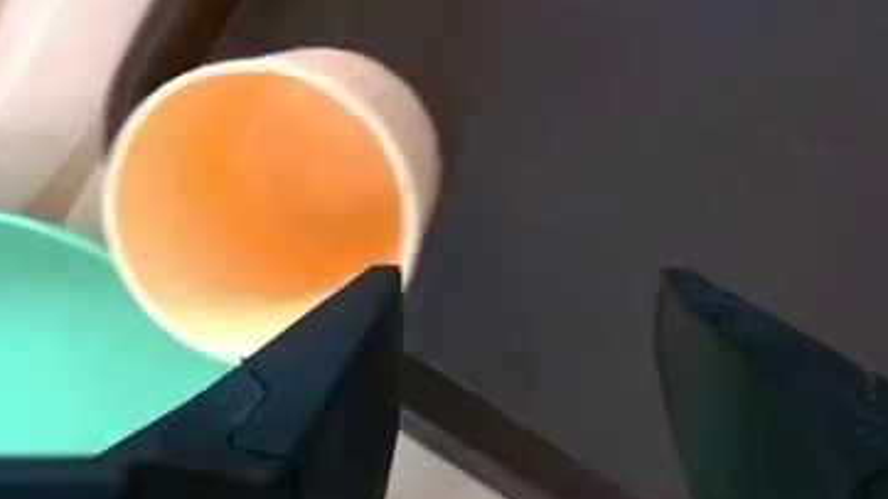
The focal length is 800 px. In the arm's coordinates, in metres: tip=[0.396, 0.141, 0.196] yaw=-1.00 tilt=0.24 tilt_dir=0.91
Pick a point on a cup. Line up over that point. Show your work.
Cup: pixel (274, 168)
Going straight down, the gripper lands at: (538, 161)
Error right in the picture ≈ -0.096 m
Error up in the picture ≈ -0.001 m
Picture right, in the arm's axes = (cos(yaw), sin(yaw)) = (cos(-1.00), sin(-1.00)) = (0.540, -0.841)
Picture up, in the arm's axes = (-sin(yaw), cos(yaw)) = (0.841, 0.540)
Move = error right · picture right + error up · picture up = -0.096 · (0.540, -0.841) + (-0.001) · (0.841, 0.540) = (-0.053, 0.080) m
New position = tip + move = (0.396, 0.141) + (-0.053, 0.080) = (0.343, 0.221) m
Distance to move = √((-0.053)² + 0.080²) = 0.096 m
Lined up before the move (within 0.02 m)? 0.096 ≥ 0.02, so no
